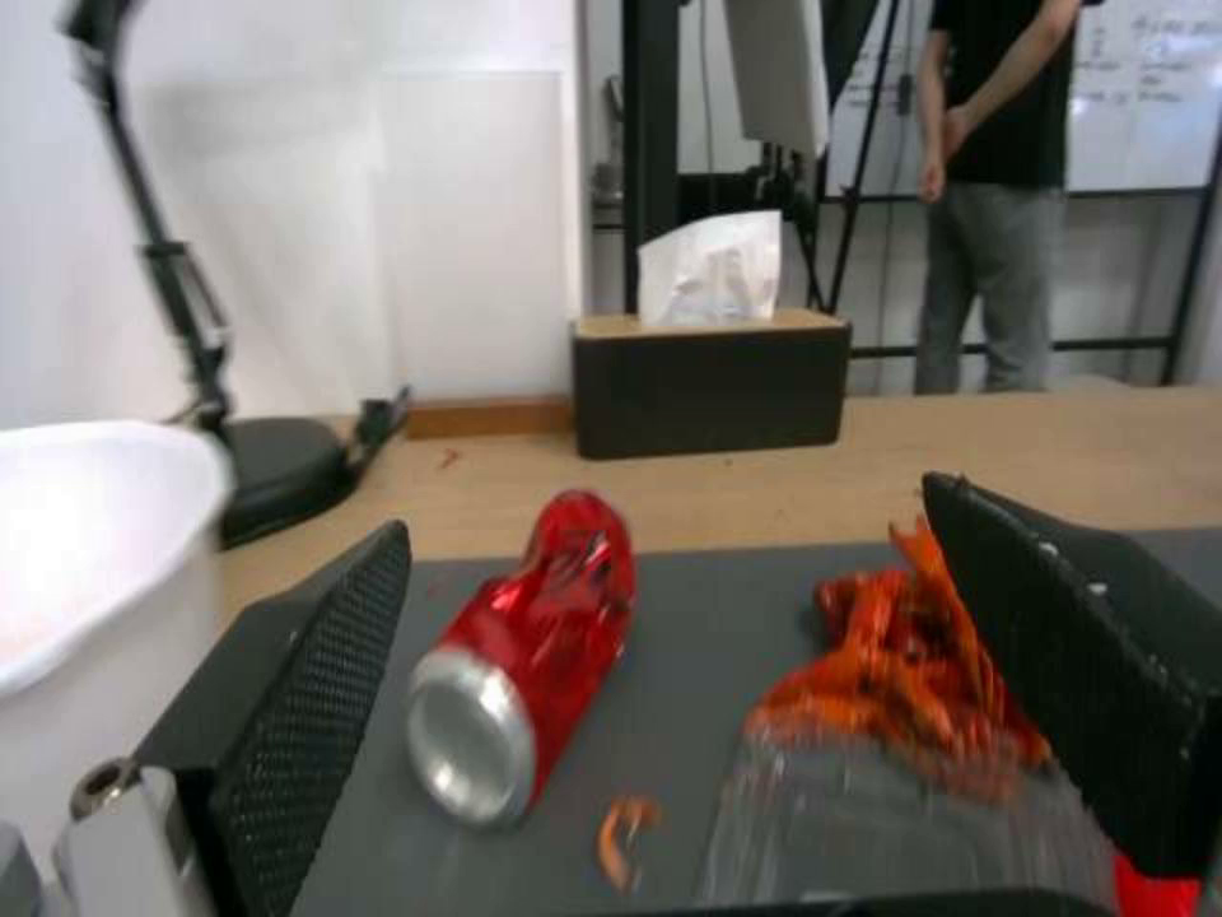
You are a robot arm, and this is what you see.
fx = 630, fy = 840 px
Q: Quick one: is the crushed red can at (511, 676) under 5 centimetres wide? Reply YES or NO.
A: NO
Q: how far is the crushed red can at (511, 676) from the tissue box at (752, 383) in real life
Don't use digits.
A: thirty-four centimetres
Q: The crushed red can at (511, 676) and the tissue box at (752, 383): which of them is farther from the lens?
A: the tissue box
